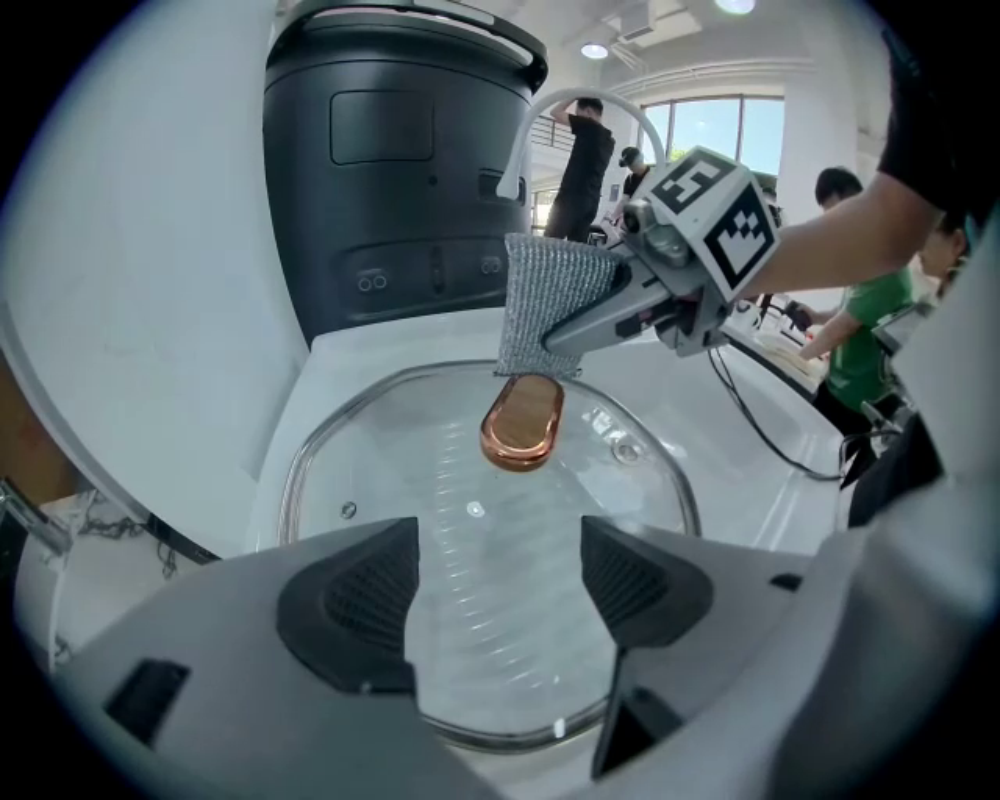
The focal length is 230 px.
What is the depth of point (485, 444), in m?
0.112
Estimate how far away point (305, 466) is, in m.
0.145
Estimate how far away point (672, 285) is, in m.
0.129
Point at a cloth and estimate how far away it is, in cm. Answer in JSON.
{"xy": [549, 305], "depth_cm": 17.7}
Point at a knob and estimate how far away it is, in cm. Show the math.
Pixel: (521, 422)
Endpoints: (487, 414), (557, 430)
Size in pixels = sqrt((557 - 487)^2 + (430 - 414)^2) = 72 px
True size ≈ 3.7 cm
Depth = focal length * true size / size in pixels = 230 * 3.7 / 72 = 11.8 cm
